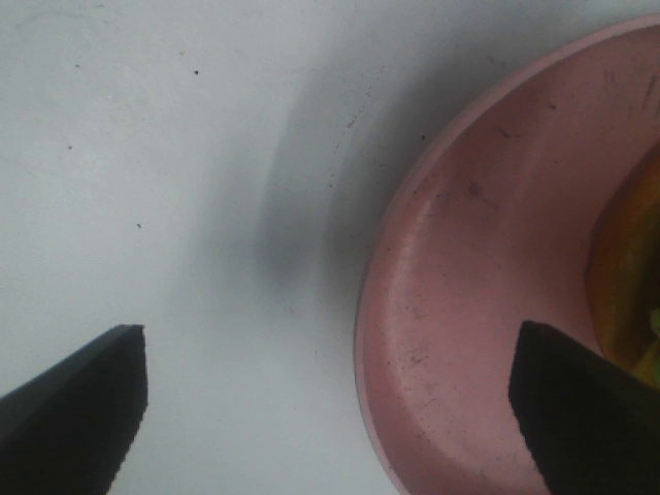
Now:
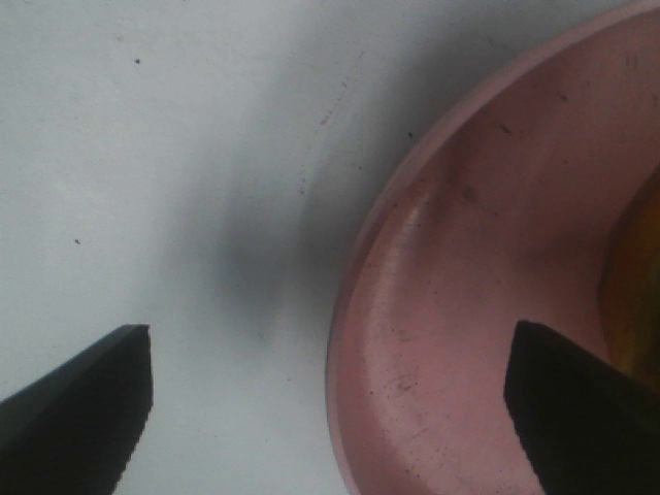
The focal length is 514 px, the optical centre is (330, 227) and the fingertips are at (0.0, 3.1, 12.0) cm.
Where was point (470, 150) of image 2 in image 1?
[474, 150]
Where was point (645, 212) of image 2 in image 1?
[624, 206]
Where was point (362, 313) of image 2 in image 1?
[381, 292]
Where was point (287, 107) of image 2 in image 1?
[319, 113]
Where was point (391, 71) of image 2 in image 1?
[408, 83]
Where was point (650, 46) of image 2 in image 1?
[626, 64]
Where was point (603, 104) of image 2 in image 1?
[587, 113]
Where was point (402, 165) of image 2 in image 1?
[417, 163]
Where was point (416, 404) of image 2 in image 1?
[426, 376]
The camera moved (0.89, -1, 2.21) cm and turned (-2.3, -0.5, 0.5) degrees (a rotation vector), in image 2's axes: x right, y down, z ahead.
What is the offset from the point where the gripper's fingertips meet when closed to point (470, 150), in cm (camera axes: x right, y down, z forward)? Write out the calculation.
Same point in image 1: (474, 150)
Lens distortion: small, but the parallax is too slight for a reliable depth
Depth by eye ~ 13.8 cm
Right of the camera = (x - centre x) * depth / focal length = (470 - 330) * 13.8 / 514 = 3.8 cm
Down from the camera = (y - centre y) * depth / focal length = (150 - 227) * 13.8 / 514 = -2.1 cm
From the fingertips = (right, down, depth) - fingertips = (3.8, -2.1, 13.8) - (0.0, 3.1, 12.0) = (3.8, -5.2, 1.8) cm
Would the fingertips close on that exact spot? no
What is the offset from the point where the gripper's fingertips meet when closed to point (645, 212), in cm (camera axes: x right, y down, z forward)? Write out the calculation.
Same point in image 1: (624, 206)
Lens distortion: small
With the camera's turn undone = (624, 206) rotated by (2.3, 0.5, -0.5) degrees = (630, 183)
Shift in y = 183 - 212 = -29 px
Pixels from centre = 183 - 227 = -44 px
Depth = (focal length * move down - pixels from centre * move ahead) / shift = (514 * (-1) - (-44) * 2.21) / (-29) = (-514 - (-97.24)) / (-29) = -416.76 / (-29) = 14.4 cm
Right of the camera = (x - centre x) * depth / focal length = (645 - 330) * 14.4 / 514 = 8.8 cm
Down from the camera = (y - centre y) * depth / focal length = (212 - 227) * 14.4 / 514 = -0.4 cm
From the fingertips = (right, down, depth) - fingertips = (8.8, -0.4, 14.4) - (0.0, 3.1, 12.0) = (8.8, -3.5, 2.4) cm
Would the fingertips close on that exact spot? no
